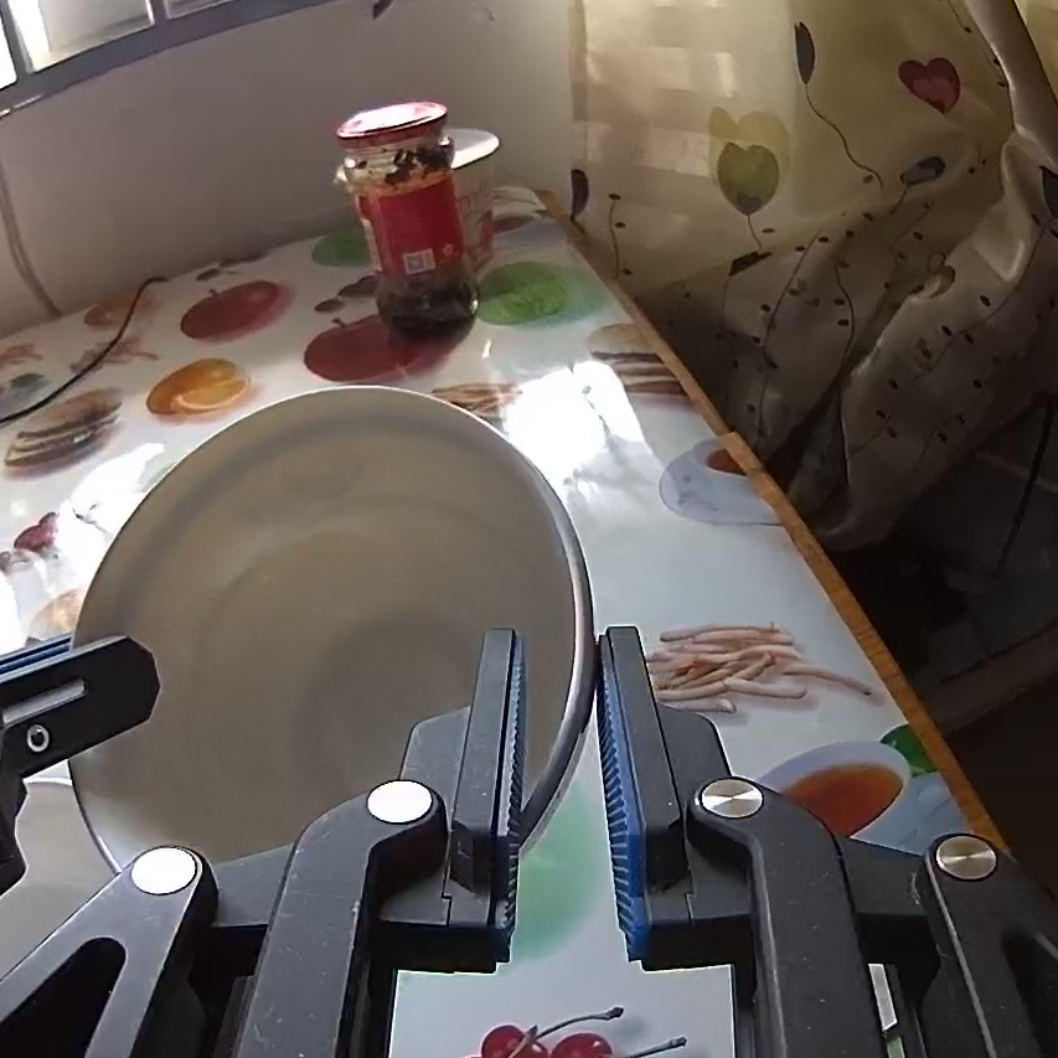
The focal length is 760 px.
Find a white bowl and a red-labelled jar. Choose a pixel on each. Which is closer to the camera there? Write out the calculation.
White bowl: pixel (318, 574), depth ~ 16.0 cm
Red-labelled jar: pixel (395, 171), depth ~ 40.0 cm
Compare the depths: 16.0 < 40.0
Closer to the camera: white bowl
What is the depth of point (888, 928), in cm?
6.1
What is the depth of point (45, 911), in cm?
19.6
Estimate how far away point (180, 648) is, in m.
0.149
